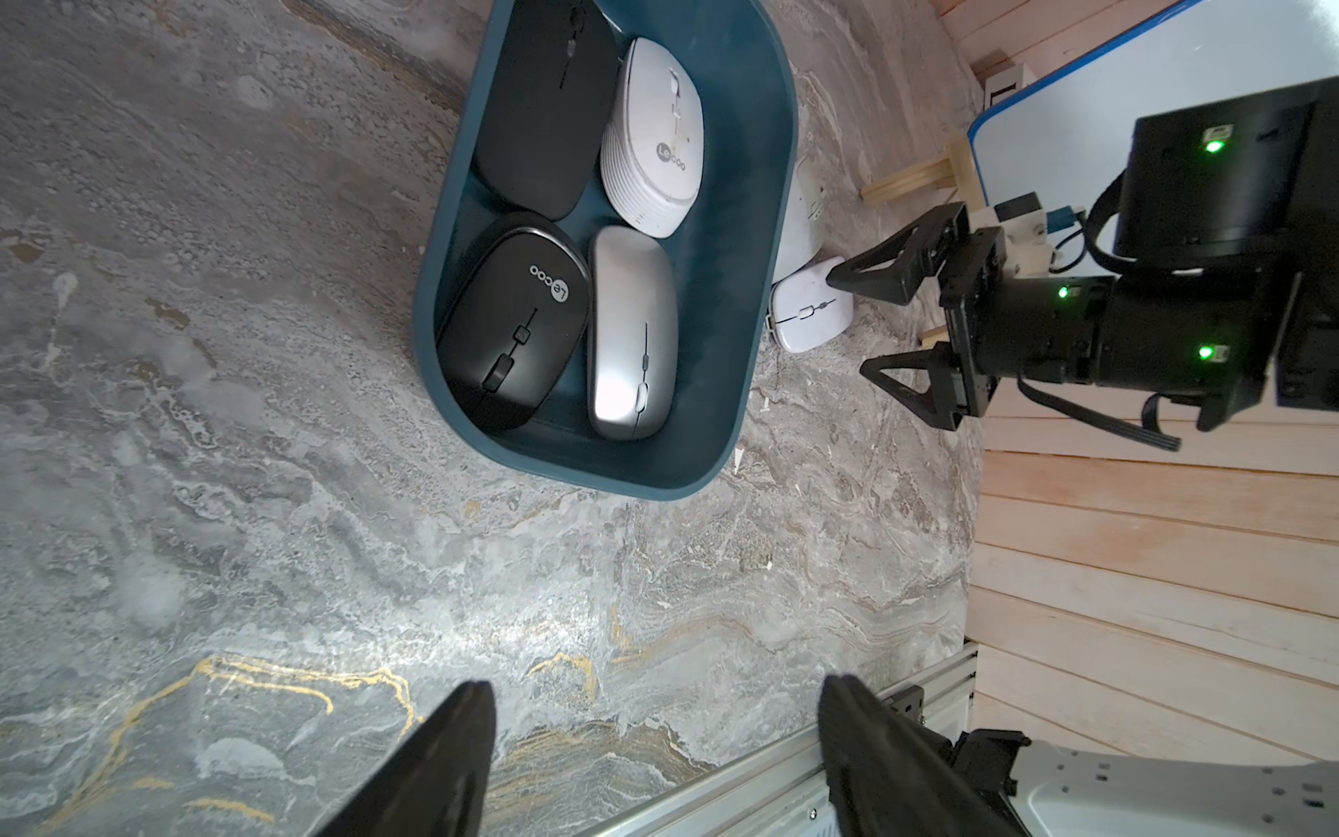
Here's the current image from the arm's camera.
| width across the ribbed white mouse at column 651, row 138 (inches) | 2.2 |
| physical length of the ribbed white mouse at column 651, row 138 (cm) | 9.5 |
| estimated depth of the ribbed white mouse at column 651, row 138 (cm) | 24.1 |
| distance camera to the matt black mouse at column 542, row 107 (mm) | 214 |
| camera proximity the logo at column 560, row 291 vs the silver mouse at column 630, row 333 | logo |
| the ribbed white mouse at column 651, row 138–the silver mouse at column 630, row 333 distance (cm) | 9.4 |
